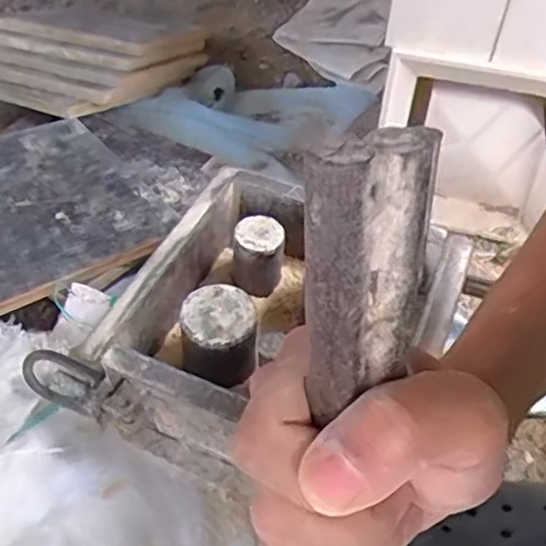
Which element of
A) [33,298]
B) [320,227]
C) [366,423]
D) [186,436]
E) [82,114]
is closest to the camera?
[320,227]

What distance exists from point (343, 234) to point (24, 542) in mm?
439

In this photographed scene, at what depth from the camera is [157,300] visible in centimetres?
50.0

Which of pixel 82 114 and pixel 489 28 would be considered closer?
pixel 489 28

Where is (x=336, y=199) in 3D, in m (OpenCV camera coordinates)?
(0.014, -0.016, 0.135)

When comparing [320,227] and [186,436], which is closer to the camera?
[320,227]

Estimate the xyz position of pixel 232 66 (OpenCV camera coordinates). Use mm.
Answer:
(-65, -329, 985)

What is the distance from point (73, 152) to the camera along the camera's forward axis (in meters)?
0.71

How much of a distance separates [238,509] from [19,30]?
2.279 feet

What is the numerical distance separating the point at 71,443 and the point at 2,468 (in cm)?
5.7

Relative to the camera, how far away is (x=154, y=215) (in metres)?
0.65

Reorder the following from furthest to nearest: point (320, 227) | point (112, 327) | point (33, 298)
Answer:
point (33, 298)
point (112, 327)
point (320, 227)

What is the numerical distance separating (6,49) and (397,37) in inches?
20.66

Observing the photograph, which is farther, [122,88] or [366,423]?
[122,88]

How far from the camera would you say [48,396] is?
503 millimetres

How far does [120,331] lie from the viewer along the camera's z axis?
45.9 centimetres

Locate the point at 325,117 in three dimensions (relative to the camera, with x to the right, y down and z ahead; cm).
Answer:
(7.8, -22.9, 91.2)

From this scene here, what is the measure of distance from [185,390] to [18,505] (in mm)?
174

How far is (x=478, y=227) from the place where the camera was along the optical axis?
2.350 ft

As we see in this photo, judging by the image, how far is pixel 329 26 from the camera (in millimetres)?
1138

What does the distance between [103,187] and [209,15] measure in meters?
0.63

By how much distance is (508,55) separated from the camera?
1.919 feet

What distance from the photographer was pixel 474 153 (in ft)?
2.18
